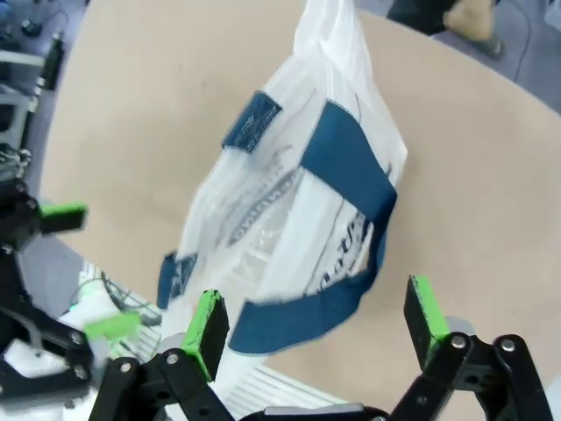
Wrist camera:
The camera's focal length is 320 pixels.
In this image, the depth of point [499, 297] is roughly 16.4 inches.
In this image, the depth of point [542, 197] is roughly 14.8 inches.
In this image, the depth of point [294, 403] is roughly 21.7 inches.
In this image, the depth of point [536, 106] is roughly 13.9 inches.
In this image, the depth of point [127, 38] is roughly 22.4 inches.
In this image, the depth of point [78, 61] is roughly 24.2 inches.
